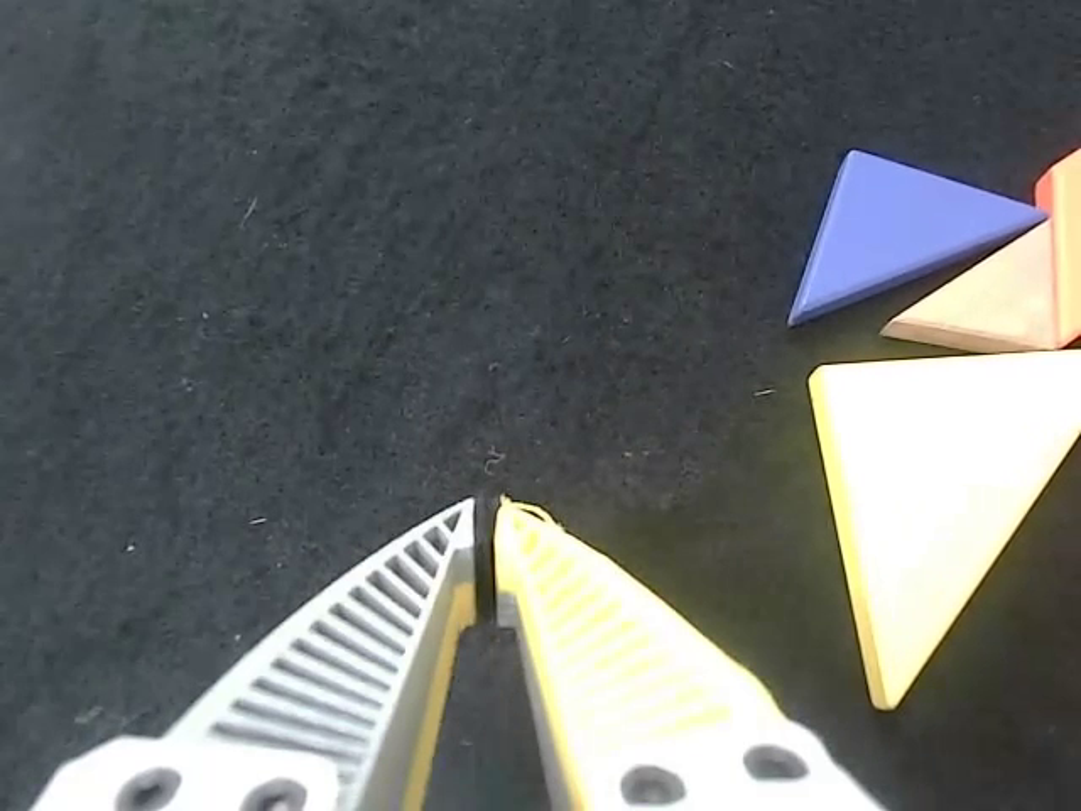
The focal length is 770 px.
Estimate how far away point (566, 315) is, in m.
0.17
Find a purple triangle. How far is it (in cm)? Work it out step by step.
Position in the image: (896, 228)
Edge pixels: (870, 154), (918, 276)
Size in the image = sqrt((918 - 870)**2 + (276 - 154)**2) = 131 px
True size ~ 3.0 cm
Distance from the camera = focal length * true size / size in the image = 770 * 3.0 / 131 = 17.6 cm
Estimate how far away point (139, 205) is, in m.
0.18
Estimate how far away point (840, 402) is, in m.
0.15
